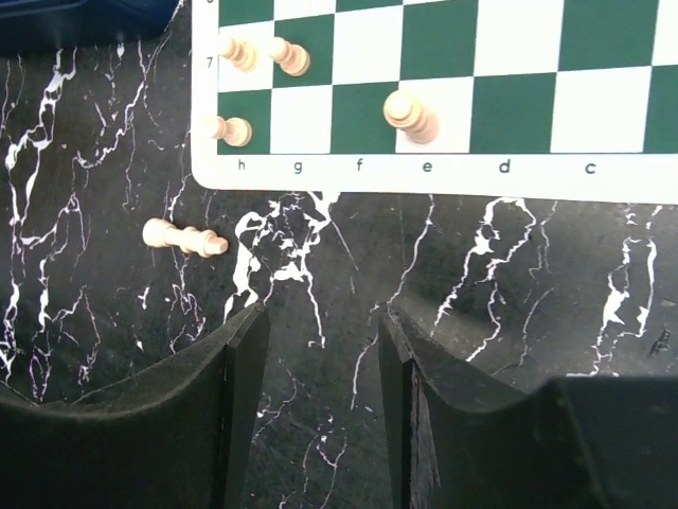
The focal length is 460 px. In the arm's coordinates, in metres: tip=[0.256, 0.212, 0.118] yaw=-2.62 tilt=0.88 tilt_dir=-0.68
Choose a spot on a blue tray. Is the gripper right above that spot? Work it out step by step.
Blue tray: pixel (7, 27)
Going straight down, the gripper lands at: (403, 278)
Error right in the picture ≈ -0.237 m
Error up in the picture ≈ 0.151 m
Picture right, in the arm's axes = (cos(yaw), sin(yaw)) = (cos(-2.62), sin(-2.62)) = (-0.867, -0.498)
Picture up, in the arm's axes = (-sin(yaw), cos(yaw)) = (0.498, -0.867)
Move = error right × picture right + error up × picture up = -0.237 × (-0.867, -0.498) + 0.151 × (0.498, -0.867) = (0.281, -0.013) m
Target = tip + move = (0.256, 0.212) + (0.281, -0.013) = (0.537, 0.199) m
Distance to move = √(0.281² + (-0.013)²) = 0.281 m
Lined up (within 0.02 m)? 0.281 ≥ 0.02, so no
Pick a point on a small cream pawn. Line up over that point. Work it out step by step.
Small cream pawn: pixel (201, 243)
Going straight down, the gripper lands at: (403, 278)
Error right in the picture ≈ -0.123 m
Error up in the picture ≈ 0.018 m
Picture right, in the arm's axes = (cos(yaw), sin(yaw)) = (cos(-2.62), sin(-2.62)) = (-0.867, -0.498)
Picture up, in the arm's axes = (-sin(yaw), cos(yaw)) = (0.498, -0.867)
Move = error right × picture right + error up × picture up = -0.123 × (-0.867, -0.498) + 0.018 × (0.498, -0.867) = (0.116, 0.046) m
Target = tip + move = (0.256, 0.212) + (0.116, 0.046) = (0.372, 0.258) m
Distance to move = √(0.116² + 0.046²) = 0.125 m
Lined up before moving (within 0.02 m)? 0.125 ≥ 0.02, so no
